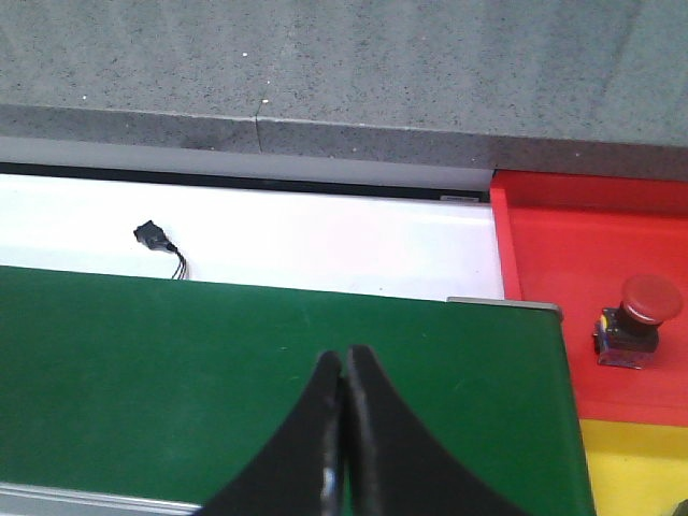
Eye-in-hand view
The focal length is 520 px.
I'm teleoperating. How do I nudge the gripper in its own frame to get to the yellow tray at (636, 461), in cm? No need to be exact. Just the number. Positive means right and down and forward.

(+20, +19, +18)

What about the red button at (653, 301), within 53 centimetres of the jaw tips? (yes/no)

Yes.

my fingertips and the red tray at (574, 233), less than 18 centimetres apart? (yes/no)

No.

